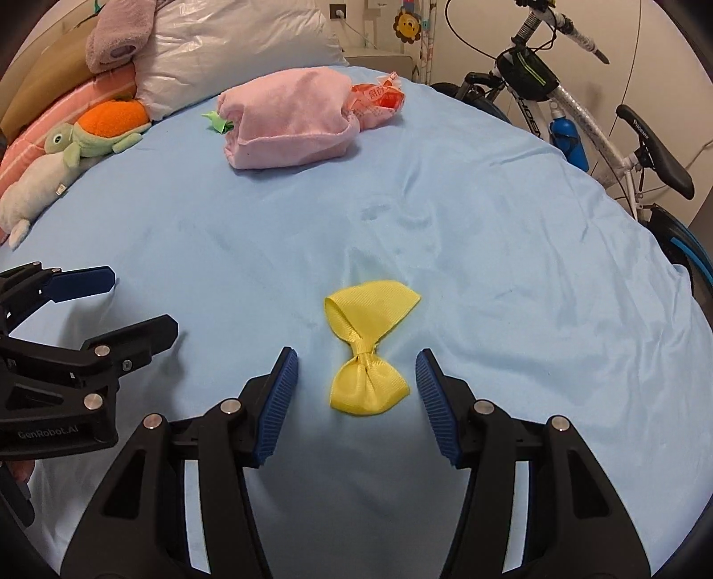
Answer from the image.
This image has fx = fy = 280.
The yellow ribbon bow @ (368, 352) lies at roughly 12.0 cm from the camera.
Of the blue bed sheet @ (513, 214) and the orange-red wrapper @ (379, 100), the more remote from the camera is the orange-red wrapper.
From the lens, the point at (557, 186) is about 21.5 cm away.
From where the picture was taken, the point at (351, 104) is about 19.3 cm away.
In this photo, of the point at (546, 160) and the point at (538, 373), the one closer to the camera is the point at (538, 373).
